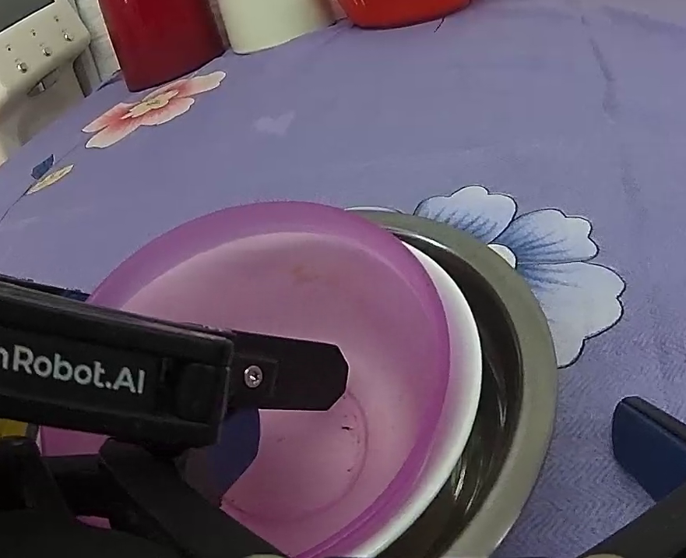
sensor-to-point (x=260, y=378) distance:
0.122 meters
Euclidean distance point (x=485, y=114) to point (x=242, y=186):
0.150 meters
point (x=76, y=14) to point (x=159, y=139) straight line:
0.518 meters
depth at point (x=242, y=186):
0.340 meters
point (x=76, y=14) depth value:
0.783 meters
point (x=328, y=188) distance from viewpoint:
0.306 meters
point (x=557, y=32) distance from point (x=328, y=188):
0.268 meters
